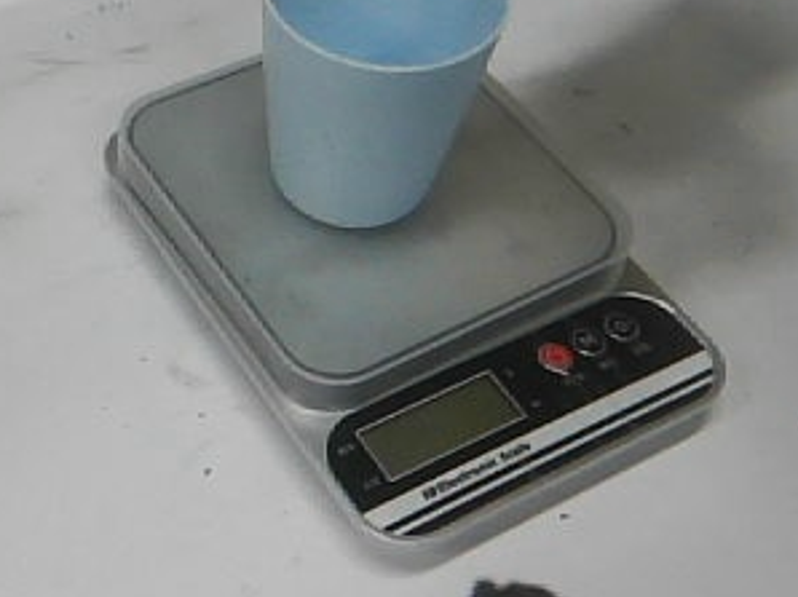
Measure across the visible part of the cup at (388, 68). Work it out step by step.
Actual span ≈ 6.7 cm
Edge pixels: (263, 68), (483, 68)
Span in pixels = 483 − 263 = 220 px
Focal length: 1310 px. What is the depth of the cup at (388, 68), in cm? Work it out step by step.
Depth = focal length × actual span ÷ span in pixels = 1310 × 6.7 ÷ 220 = 39.9 cm
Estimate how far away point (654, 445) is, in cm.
44.5
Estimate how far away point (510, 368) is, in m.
0.44
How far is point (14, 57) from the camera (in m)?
0.55
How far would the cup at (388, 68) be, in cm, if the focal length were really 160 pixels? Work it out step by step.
Depth = focal length × actual span ÷ span in pixels = 160 × 6.7 ÷ 220 = 4.9 cm
